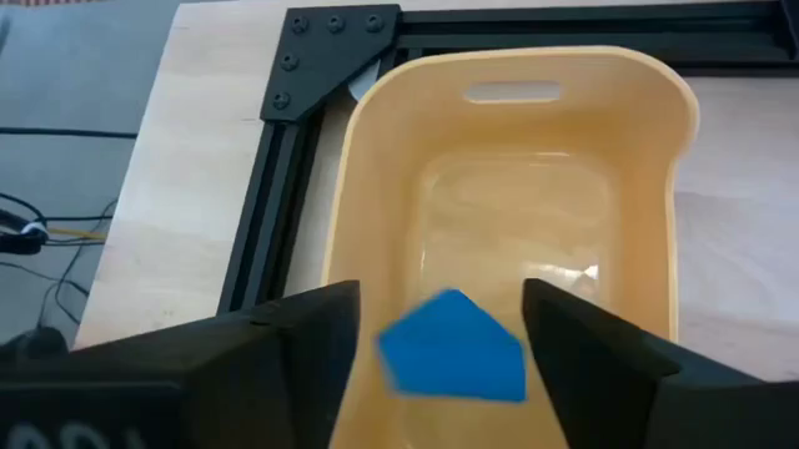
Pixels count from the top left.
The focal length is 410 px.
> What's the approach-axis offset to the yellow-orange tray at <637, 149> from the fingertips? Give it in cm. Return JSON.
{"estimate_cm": 4.6}
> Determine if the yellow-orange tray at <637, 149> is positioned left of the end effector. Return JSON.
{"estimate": false}
